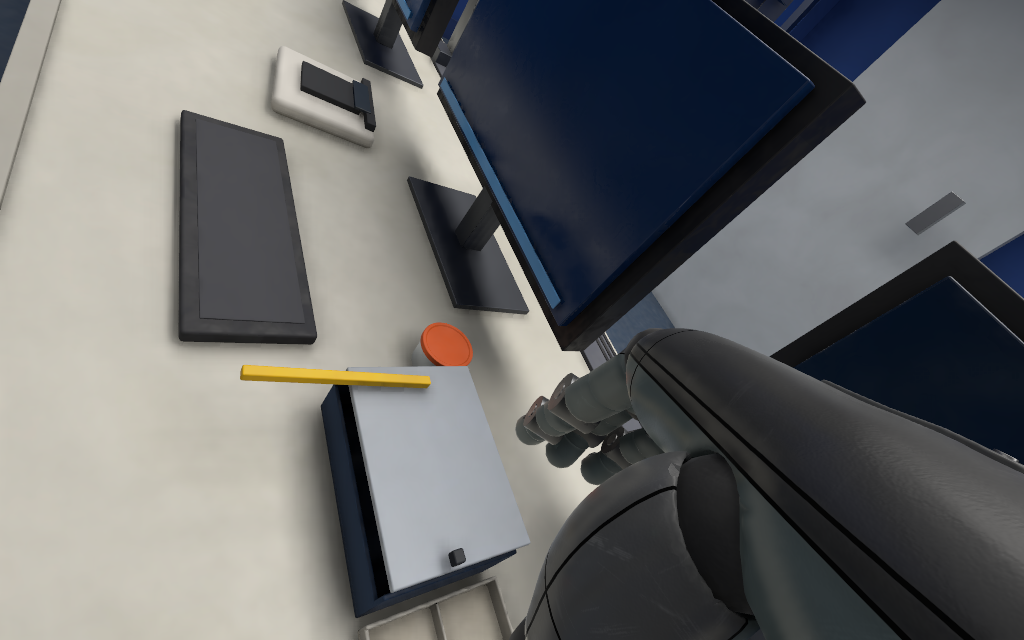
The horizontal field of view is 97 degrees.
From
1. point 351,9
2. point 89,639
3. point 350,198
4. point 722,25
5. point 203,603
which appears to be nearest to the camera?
point 89,639

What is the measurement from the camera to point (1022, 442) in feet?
1.074

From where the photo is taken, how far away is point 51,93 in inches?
24.86

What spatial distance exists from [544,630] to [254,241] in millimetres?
683

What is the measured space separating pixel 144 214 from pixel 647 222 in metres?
0.656

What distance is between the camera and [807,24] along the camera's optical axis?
2.679m

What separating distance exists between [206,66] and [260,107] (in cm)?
11.8

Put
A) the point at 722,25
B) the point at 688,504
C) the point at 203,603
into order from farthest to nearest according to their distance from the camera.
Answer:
the point at 722,25 → the point at 203,603 → the point at 688,504

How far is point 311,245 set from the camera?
28.67 inches

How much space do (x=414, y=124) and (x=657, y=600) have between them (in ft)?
4.190

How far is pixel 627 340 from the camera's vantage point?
8.809 ft

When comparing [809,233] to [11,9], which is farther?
[809,233]

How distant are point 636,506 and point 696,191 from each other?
521 millimetres

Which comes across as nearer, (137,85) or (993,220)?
(137,85)

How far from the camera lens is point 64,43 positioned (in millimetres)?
699

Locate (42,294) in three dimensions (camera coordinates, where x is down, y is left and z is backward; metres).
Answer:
(-0.027, 0.491, -0.476)

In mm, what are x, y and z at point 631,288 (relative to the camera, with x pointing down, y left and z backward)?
(-43, -162, -616)

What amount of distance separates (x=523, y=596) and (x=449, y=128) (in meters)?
1.168

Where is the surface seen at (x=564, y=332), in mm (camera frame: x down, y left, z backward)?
(19, -81, -702)

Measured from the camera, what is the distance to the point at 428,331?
2.227 feet

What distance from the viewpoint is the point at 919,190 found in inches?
87.73

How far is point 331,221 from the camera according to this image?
2.586 feet

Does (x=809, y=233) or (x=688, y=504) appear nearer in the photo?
(x=688, y=504)
